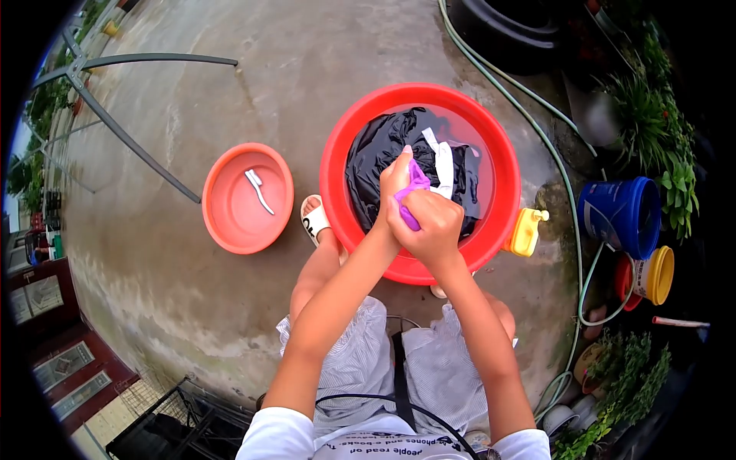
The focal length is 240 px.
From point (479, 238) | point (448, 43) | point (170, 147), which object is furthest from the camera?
point (170, 147)

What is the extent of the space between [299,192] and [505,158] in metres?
0.720

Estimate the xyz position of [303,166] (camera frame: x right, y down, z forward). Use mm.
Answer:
(-225, -227, 846)

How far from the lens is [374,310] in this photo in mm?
504

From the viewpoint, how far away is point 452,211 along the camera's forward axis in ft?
0.782

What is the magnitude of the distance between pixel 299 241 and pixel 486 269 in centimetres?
70.3

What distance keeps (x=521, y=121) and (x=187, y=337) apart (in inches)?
77.11

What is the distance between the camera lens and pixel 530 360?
2.543ft

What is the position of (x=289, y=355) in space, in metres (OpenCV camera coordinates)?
(-0.099, 0.172, 0.273)

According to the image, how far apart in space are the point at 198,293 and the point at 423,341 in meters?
1.048

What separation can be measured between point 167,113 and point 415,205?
4.963ft

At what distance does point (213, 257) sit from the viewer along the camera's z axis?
90.3 cm

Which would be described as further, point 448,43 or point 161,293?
point 161,293

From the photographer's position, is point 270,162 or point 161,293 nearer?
point 270,162

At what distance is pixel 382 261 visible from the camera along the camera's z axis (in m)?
0.283

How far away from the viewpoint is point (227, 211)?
0.775 meters

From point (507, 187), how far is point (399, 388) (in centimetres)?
64.7

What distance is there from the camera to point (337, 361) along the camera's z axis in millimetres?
354

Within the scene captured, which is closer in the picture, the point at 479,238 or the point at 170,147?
the point at 479,238

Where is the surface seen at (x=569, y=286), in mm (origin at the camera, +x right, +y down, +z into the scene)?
(949, 272, 746)

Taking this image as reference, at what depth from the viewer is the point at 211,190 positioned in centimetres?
73.6

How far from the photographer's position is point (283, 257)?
0.842 meters

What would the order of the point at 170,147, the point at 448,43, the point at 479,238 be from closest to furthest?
the point at 479,238, the point at 448,43, the point at 170,147
